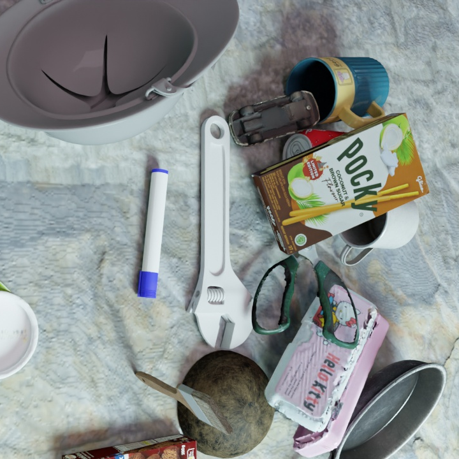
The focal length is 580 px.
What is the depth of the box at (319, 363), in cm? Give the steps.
Endpoints: (363, 297), (293, 449)
True size ≈ 20.2 cm
Size in the image = √((363 − 293)² + (449 − 297)²) = 167 px
Depth = focal length × true size ÷ size in the image = 580 × 20.2 ÷ 167 = 70.2 cm
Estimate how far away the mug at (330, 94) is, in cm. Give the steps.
Endpoints: (284, 90), (389, 90)
True size ≈ 13.3 cm
Size in the image = 389 − 284 = 105 px
Depth = focal length × true size ÷ size in the image = 580 × 13.3 ÷ 105 = 73.5 cm
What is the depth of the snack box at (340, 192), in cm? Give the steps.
Endpoints: (267, 217), (417, 150)
True size ≈ 19.4 cm
Size in the image = √((417 − 267)² + (217 − 150)²) = 164 px
Depth = focal length × true size ÷ size in the image = 580 × 19.4 ÷ 164 = 68.6 cm
